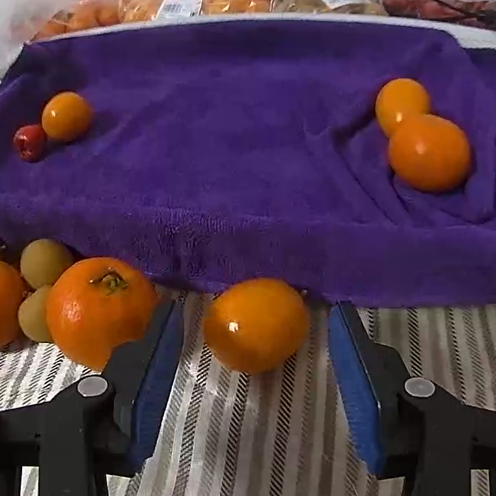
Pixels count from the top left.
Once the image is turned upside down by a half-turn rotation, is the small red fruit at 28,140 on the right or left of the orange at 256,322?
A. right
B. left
A
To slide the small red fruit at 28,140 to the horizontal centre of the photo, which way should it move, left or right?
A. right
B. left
A
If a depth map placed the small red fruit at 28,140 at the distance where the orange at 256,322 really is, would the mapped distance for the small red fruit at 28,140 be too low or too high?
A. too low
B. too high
A
